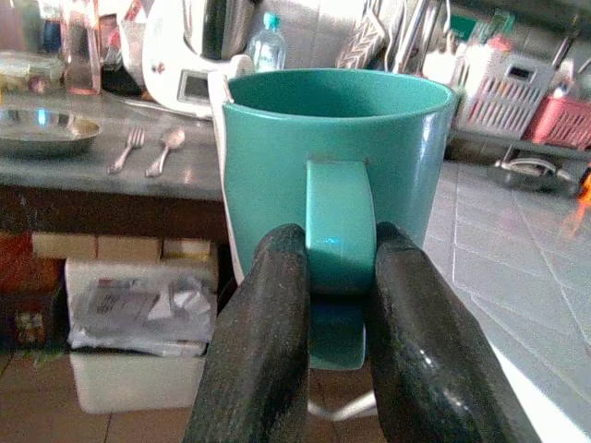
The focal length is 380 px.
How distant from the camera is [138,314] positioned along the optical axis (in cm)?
88.8

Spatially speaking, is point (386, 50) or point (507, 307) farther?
point (386, 50)

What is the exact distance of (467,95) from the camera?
2.950 ft

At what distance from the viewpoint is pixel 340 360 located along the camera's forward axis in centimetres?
8.8

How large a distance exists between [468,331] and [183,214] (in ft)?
1.56

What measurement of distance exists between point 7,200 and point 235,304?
1.673 ft

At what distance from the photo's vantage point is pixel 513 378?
26.2cm

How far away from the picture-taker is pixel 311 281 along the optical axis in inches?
3.08

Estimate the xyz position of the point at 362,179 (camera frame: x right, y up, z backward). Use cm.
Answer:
(1.5, 0.9, -8.8)

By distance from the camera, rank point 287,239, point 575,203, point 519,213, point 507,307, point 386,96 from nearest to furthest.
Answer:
1. point 287,239
2. point 386,96
3. point 507,307
4. point 519,213
5. point 575,203

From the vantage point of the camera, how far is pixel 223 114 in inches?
4.45

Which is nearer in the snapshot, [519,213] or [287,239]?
[287,239]

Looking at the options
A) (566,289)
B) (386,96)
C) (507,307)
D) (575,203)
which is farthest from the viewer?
(575,203)

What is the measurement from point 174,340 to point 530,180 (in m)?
0.86

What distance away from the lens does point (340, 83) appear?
174 millimetres

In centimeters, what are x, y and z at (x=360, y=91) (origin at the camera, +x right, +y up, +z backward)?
(2.9, 5.8, -17.4)

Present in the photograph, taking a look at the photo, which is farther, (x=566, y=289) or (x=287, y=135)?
(x=566, y=289)

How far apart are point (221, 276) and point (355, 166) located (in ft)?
3.61

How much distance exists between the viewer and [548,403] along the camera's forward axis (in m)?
0.24

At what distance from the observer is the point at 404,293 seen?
0.215 feet

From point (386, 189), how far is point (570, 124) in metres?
1.16

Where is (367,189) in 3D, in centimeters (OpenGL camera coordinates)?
(1.6, 0.6, -8.6)

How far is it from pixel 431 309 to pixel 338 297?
2.2cm
